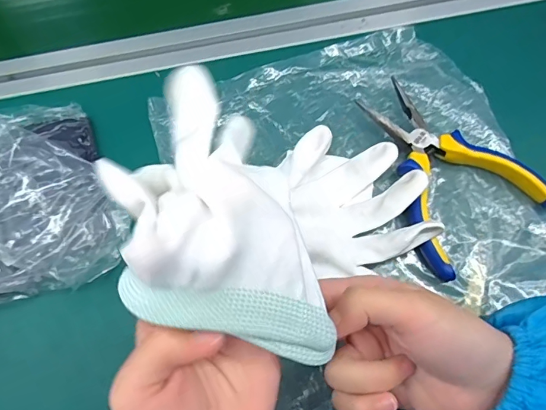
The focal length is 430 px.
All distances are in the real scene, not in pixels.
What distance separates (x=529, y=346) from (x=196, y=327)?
0.163 metres

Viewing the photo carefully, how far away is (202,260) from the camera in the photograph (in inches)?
6.33

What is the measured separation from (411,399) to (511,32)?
0.320 meters

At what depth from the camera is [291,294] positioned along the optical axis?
0.611ft

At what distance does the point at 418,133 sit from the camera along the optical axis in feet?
1.089

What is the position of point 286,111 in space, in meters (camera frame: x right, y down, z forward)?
(0.010, -0.077, 0.357)

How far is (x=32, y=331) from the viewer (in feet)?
1.039

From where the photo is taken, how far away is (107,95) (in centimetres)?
36.5

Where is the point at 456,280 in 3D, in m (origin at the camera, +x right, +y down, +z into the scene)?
(0.129, 0.053, 0.311)

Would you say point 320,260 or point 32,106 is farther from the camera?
point 32,106

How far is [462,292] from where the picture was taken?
1.013 ft

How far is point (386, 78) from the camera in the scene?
0.358 meters

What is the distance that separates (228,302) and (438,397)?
0.127m

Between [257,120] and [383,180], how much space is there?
4.39 inches

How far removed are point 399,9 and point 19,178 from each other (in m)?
0.370

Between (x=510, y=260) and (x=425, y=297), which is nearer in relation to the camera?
(x=425, y=297)

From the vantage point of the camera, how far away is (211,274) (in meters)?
0.165

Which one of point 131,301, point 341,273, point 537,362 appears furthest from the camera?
point 341,273

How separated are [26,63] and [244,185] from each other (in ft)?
1.122

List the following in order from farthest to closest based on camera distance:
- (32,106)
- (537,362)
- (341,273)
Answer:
1. (32,106)
2. (341,273)
3. (537,362)

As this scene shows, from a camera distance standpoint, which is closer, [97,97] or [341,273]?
[341,273]

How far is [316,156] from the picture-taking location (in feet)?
1.042

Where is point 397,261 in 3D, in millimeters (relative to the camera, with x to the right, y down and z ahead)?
(89, 41, 315)
